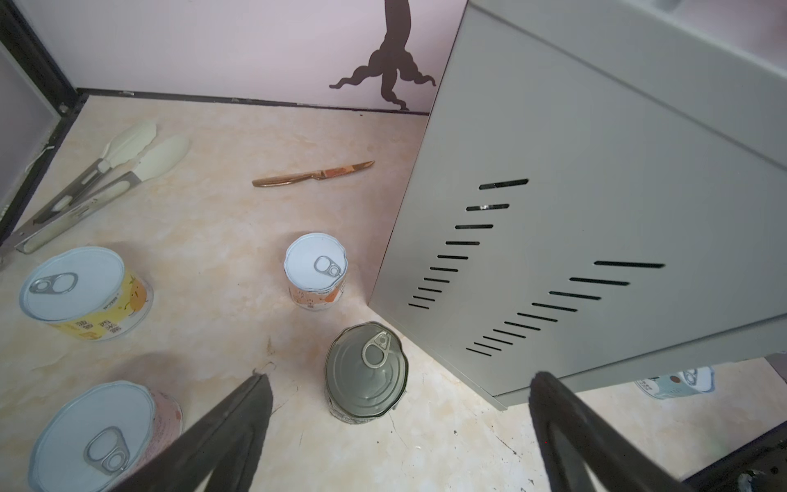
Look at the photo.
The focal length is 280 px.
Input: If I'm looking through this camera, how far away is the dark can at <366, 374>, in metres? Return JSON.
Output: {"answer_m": 0.236}
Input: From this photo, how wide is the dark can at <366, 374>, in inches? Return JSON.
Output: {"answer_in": 2.9}
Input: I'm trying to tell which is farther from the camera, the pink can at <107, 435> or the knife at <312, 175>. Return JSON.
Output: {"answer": "knife"}
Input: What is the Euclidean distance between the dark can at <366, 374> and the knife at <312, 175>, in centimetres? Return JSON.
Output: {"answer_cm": 34.2}
